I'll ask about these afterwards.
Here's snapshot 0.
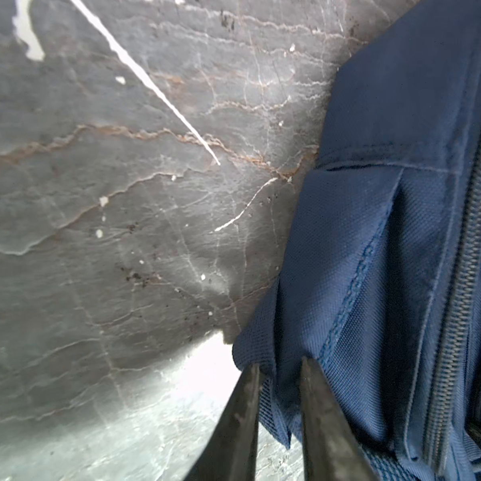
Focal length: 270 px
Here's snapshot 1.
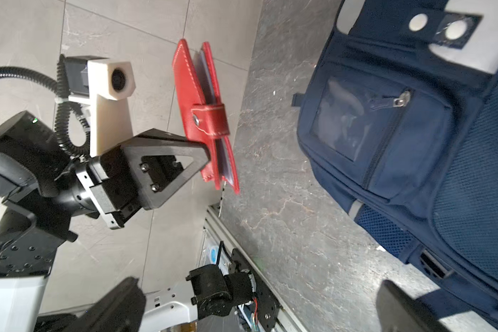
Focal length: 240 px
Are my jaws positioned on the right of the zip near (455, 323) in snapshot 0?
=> No.
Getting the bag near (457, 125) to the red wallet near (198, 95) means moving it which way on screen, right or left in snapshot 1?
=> Left.
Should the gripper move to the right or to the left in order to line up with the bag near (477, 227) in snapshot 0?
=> Right.
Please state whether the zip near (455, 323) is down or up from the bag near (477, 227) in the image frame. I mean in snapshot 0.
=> Down.
